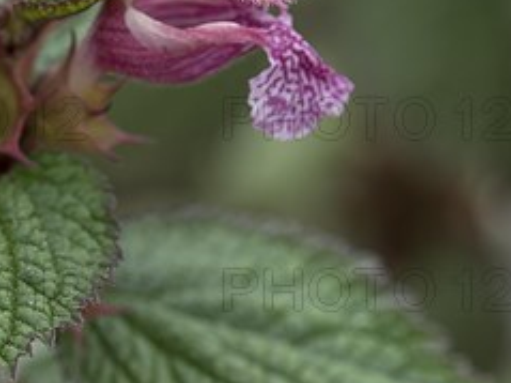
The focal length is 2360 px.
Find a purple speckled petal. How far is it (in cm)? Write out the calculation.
Pixel: (212, 46)
Endpoints: (103, 11), (349, 95)
Size in pixels = sqrt((349 - 103)^2 + (95 - 11)^2) = 260 px
True size ≈ 2.6 cm
Distance = focal length * true size / size in pixels = 2360 * 2.6 / 260 = 23.6 cm
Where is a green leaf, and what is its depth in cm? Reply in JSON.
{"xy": [255, 334], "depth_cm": 25.8}
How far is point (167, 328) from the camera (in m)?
0.256
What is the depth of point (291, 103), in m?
0.226
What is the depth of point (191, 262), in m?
0.264
